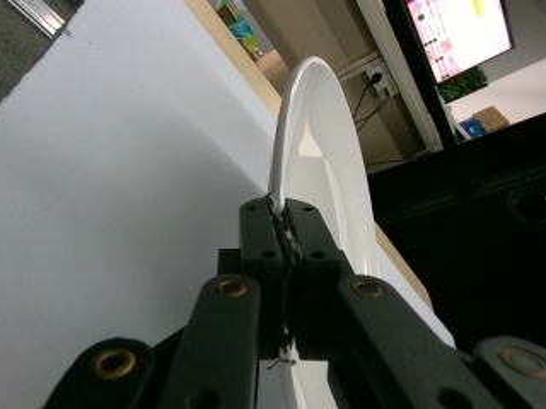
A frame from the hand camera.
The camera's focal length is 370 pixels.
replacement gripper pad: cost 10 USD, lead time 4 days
(1) How distant is the plate at (319,145) from the surface at (292,353) (meters)?
Solution: 0.180 m
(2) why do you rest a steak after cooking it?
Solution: Resting lets the juices settle back through the meat so fewer run out when you cut it.
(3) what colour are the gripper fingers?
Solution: black
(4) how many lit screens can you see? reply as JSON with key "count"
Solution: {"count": 1}
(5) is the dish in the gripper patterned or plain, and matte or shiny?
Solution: plain and shiny
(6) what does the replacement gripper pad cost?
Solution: The replacement gripper pad costs 10 USD.
